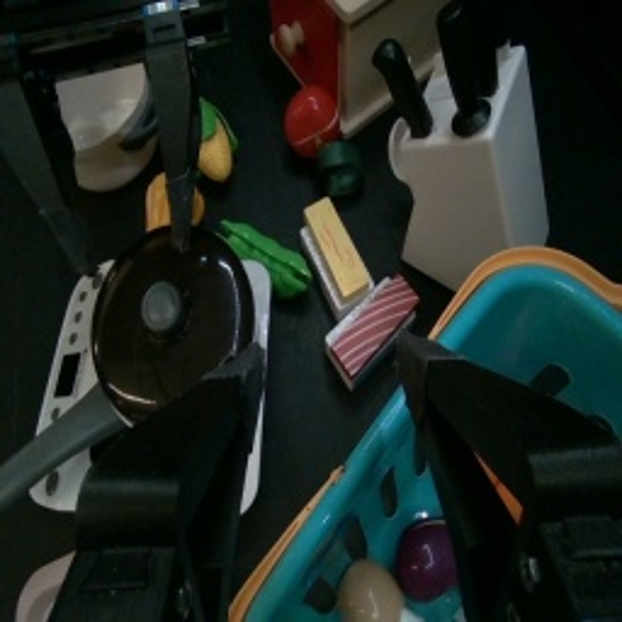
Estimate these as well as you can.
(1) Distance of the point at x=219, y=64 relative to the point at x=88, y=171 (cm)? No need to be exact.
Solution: about 21 cm
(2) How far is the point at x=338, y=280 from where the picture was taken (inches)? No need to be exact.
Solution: about 13 in
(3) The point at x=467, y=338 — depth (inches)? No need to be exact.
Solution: about 8 in
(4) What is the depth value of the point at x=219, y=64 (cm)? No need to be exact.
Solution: about 50 cm
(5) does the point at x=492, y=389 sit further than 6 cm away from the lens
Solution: yes
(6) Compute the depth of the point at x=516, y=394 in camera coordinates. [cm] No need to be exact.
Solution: about 9 cm
